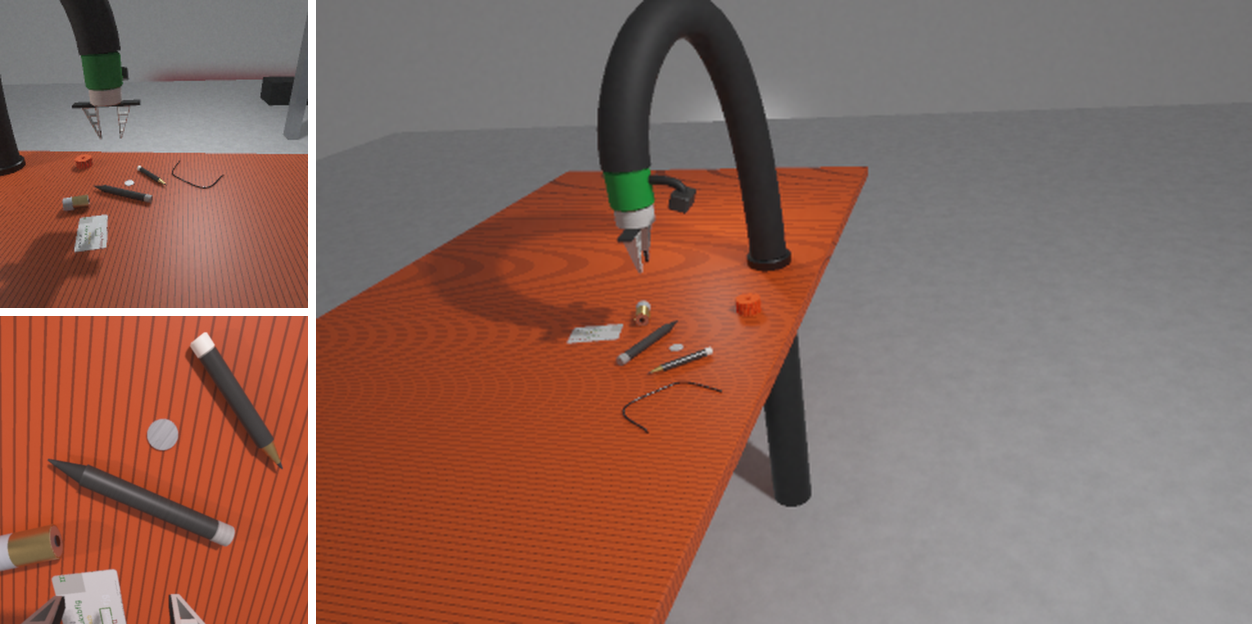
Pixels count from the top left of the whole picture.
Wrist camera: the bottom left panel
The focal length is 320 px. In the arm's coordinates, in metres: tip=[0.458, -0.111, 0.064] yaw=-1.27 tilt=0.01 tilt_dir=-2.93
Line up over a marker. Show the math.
Marker: pixel (147, 502)
Spot straight below the gripper: (130, 490)
Error right in the picture: about 0.012 m
Error up in the picture: about -0.008 m
Picture right, in the arm's axes = (cos(yaw), sin(yaw)) = (cos(-1.27), sin(-1.27)) = (0.296, -0.955)
Picture up, in the arm's axes = (-sin(yaw), cos(yaw)) = (0.955, 0.296)
Move = error right * picture right + error up * picture up = 0.012 * (0.296, -0.955) + (-0.008) * (0.955, 0.296) = (-0.004, -0.014) m
Target = tip + move = (0.458, -0.111) + (-0.004, -0.014) = (0.454, -0.125) m
Distance to move = sqrt((-0.004)^2 + (-0.014)^2) = 0.015 m
Lined up before the move (within 0.02 m)? 0.015 < 0.02, so yes
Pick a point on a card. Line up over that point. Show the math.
Card: pixel (93, 612)
Spot straight below the gripper: (130, 490)
Error right in the picture: about -0.035 m
Error up in the picture: about -0.116 m
Picture right, in the arm's axes = (cos(yaw), sin(yaw)) = (cos(-1.27), sin(-1.27)) = (0.296, -0.955)
Picture up, in the arm's axes = (-sin(yaw), cos(yaw)) = (0.955, 0.296)
Move = error right * picture right + error up * picture up = -0.035 * (0.296, -0.955) + (-0.116) * (0.955, 0.296) = (-0.121, -0.001) m
Target = tip + move = (0.458, -0.111) + (-0.121, -0.001) = (0.337, -0.112) m
Distance to move = sqrt((-0.121)^2 + (-0.001)^2) = 0.121 m
Lined up before the move (within 0.02 m)? 0.121 >= 0.02, so no
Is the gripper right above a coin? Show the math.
Coin: pixel (162, 434)
Spot straight below the gripper: (130, 490)
Error right in the picture: about 0.023 m
Error up in the picture: about 0.038 m
Picture right, in the arm's axes = (cos(yaw), sin(yaw)) = (cos(-1.27), sin(-1.27)) = (0.296, -0.955)
Picture up, in the arm's axes = (-sin(yaw), cos(yaw)) = (0.955, 0.296)
Move = error right * picture right + error up * picture up = 0.023 * (0.296, -0.955) + 0.038 * (0.955, 0.296) = (0.043, -0.011) m
Target = tip + move = (0.458, -0.111) + (0.043, -0.011) = (0.501, -0.122) m
Distance to move = sqrt(0.043^2 + (-0.011)^2) = 0.044 m
Lined up (within 0.02 m)? 0.044 >= 0.02, so no
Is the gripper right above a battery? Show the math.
Battery: pixel (23, 548)
Spot straight below the gripper: (130, 490)
Error right in the picture: about -0.077 m
Error up in the picture: about -0.039 m
Picture right, in the arm's axes = (cos(yaw), sin(yaw)) = (cos(-1.27), sin(-1.27)) = (0.296, -0.955)
Picture up, in the arm's axes = (-sin(yaw), cos(yaw)) = (0.955, 0.296)
Move = error right * picture right + error up * picture up = -0.077 * (0.296, -0.955) + (-0.039) * (0.955, 0.296) = (-0.060, 0.062) m
Target = tip + move = (0.458, -0.111) + (-0.060, 0.062) = (0.398, -0.049) m
Distance to move = sqrt((-0.060)^2 + 0.062^2) = 0.086 m
Lined up (within 0.02 m)? 0.086 >= 0.02, so no
